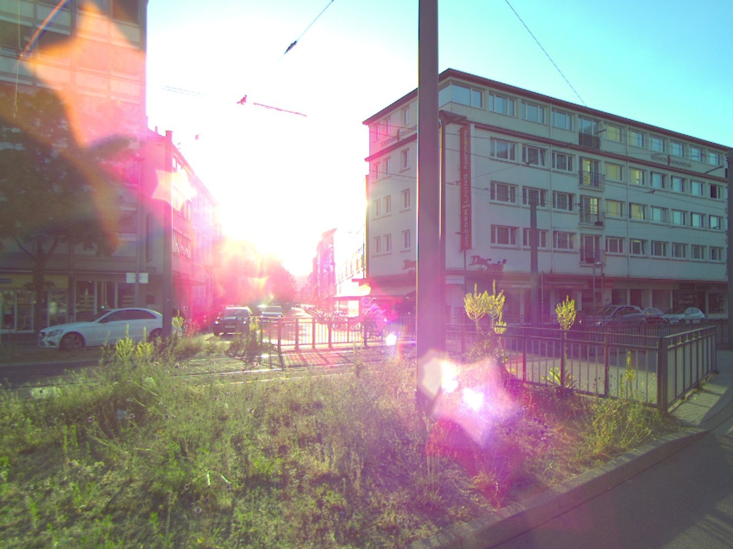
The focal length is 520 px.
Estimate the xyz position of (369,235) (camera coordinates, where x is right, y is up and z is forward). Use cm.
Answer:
(21, 298, 4141)

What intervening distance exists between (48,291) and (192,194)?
20.2 metres

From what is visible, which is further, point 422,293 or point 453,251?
point 453,251

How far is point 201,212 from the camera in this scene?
50769 mm

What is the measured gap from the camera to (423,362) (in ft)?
18.5

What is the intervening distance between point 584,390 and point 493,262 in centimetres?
2537

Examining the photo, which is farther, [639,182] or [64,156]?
[639,182]

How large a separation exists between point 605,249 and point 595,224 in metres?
2.22

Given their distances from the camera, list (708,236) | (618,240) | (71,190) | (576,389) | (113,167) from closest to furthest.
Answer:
(576,389), (71,190), (113,167), (618,240), (708,236)

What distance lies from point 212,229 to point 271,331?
50.4 m

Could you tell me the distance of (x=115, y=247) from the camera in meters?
29.7

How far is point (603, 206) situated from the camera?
41414mm

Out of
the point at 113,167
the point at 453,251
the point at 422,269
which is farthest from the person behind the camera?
the point at 453,251

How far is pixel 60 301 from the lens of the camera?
28256 millimetres

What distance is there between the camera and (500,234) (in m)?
35.6

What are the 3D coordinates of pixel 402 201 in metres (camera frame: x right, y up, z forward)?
(2.60, 5.14, 38.03)

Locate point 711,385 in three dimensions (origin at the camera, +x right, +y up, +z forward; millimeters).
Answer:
(5540, -1714, 8346)

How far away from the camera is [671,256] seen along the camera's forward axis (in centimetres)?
4551

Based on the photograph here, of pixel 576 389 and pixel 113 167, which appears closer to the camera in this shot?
pixel 576 389

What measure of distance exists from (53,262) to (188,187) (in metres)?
17.7

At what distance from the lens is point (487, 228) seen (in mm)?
34548

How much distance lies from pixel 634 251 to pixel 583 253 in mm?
5997

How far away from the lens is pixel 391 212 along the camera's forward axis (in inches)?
1518
